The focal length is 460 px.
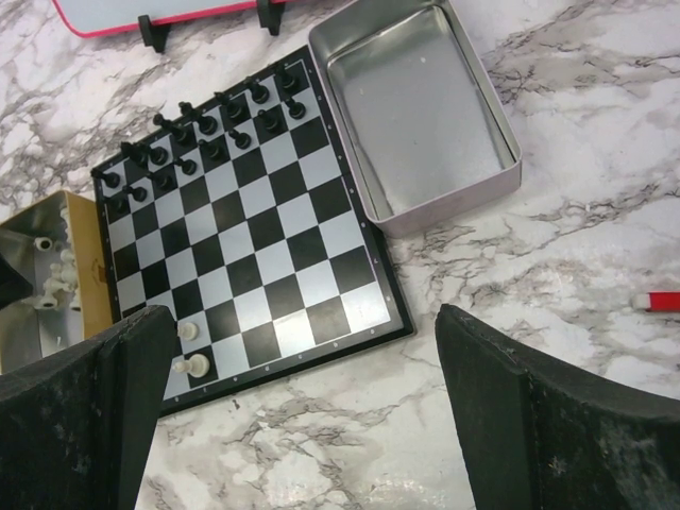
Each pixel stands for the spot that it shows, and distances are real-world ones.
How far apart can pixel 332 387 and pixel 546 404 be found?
308 mm

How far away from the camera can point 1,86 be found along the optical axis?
2.041 feet

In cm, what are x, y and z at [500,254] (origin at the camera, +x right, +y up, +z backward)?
(11.9, 0.0, -34.8)

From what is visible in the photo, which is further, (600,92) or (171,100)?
(171,100)

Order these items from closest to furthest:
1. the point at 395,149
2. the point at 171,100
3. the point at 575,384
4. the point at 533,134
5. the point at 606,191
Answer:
the point at 575,384 → the point at 606,191 → the point at 533,134 → the point at 395,149 → the point at 171,100

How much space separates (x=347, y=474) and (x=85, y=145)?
1.534 feet

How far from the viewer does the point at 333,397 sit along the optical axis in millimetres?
370

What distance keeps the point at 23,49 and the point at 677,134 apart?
30.06 inches

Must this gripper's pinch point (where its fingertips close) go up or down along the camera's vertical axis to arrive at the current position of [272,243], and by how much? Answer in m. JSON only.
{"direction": "up", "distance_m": 0.029}

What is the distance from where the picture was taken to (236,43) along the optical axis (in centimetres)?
48.2

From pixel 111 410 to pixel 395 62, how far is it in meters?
0.382

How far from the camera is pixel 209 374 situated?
15.51 inches

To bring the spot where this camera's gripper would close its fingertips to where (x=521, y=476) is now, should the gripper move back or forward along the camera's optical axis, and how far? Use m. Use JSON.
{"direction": "back", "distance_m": 0.061}

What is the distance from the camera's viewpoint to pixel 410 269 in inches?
14.54

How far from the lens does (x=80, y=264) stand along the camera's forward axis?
0.438 meters

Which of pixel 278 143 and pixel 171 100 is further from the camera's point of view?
pixel 171 100

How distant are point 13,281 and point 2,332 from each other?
0.071m

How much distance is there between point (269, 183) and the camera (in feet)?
1.350

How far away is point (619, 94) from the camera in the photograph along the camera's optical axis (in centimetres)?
34.2

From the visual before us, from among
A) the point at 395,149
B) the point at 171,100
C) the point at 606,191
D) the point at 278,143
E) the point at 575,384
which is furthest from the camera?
the point at 171,100

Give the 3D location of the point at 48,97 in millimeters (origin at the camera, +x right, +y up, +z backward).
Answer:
(-380, 205, -580)

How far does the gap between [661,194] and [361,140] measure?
22.4 centimetres

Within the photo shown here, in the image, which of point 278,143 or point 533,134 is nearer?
point 533,134

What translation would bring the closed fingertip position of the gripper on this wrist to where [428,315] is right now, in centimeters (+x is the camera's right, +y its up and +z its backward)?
(8.0, -2.6, -20.9)

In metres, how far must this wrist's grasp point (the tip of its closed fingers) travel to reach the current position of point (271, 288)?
0.246

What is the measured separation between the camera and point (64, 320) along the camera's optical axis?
1.592 feet

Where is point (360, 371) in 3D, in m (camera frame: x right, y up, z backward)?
(0.016, -0.092, -0.366)
